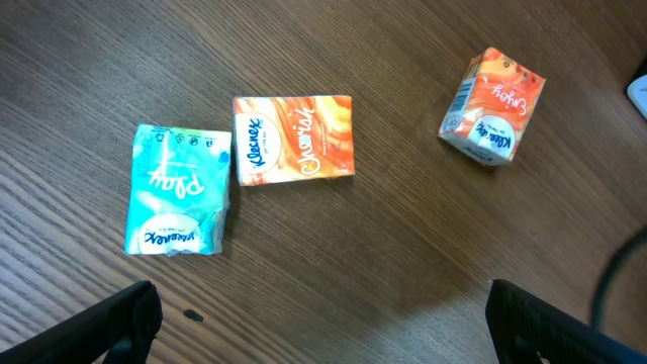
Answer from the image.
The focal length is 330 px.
Q: Would the barcode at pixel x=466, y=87 survive a crop that discards the left half of the image?
A: Yes
Q: Packing a shelf left to right in the order shown in the photo, does the barcode go in after or before the teal pack?
A: After
Q: If the gripper moves left in the camera's view, relative to the teal pack is it heading away from it or toward it?
A: Toward it
Q: Suppose the image is mirrored top-to-bottom; is the teal pack then positioned lower in it than the barcode?
A: No
